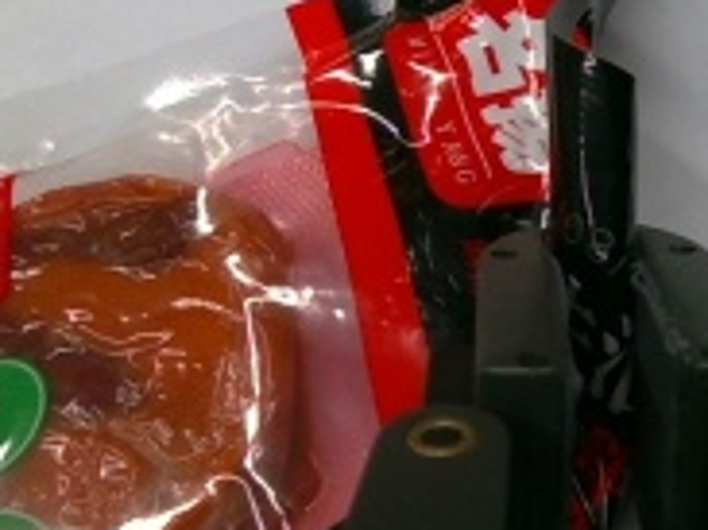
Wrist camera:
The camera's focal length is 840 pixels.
What depth does the camera see the surface at (671, 412) at?
A. 140 mm
B. 70 mm
B.
From where the camera stands, is the surface at (218, 168) or the surface at (415, 237) closer?
A. the surface at (218, 168)
B. the surface at (415, 237)
B.
What's the camera's distance to the surface at (415, 1)?
A. 569 mm
B. 1179 mm
C. 275 mm
D. 132 mm
D.
